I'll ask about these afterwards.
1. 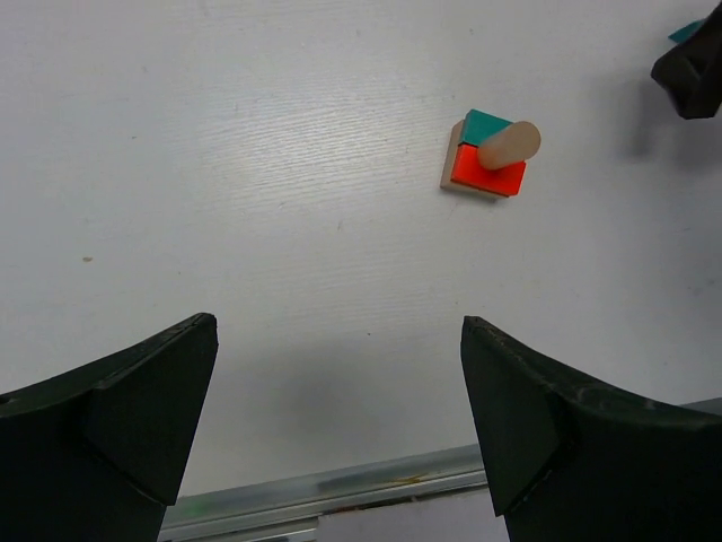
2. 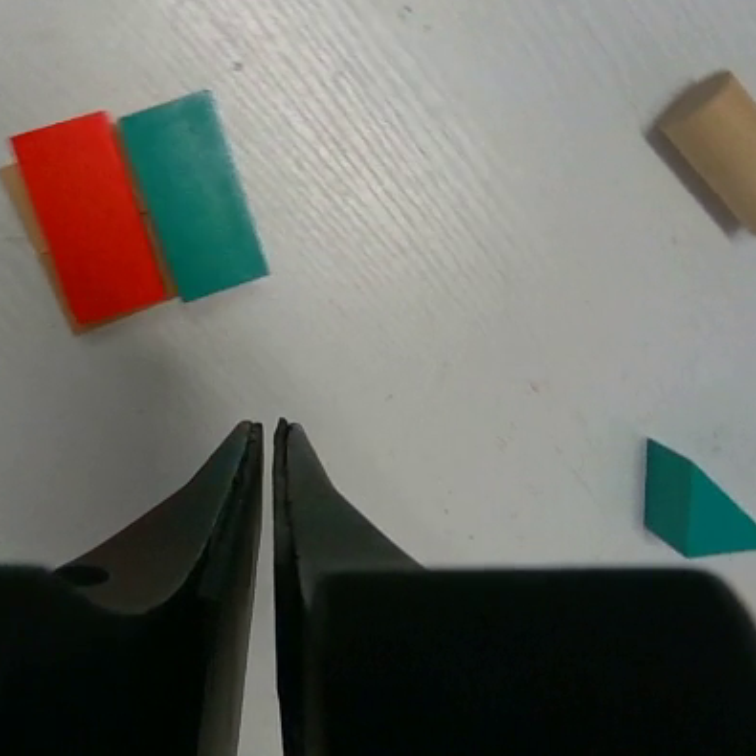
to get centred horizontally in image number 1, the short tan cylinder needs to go left.
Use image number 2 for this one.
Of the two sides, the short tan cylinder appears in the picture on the right.
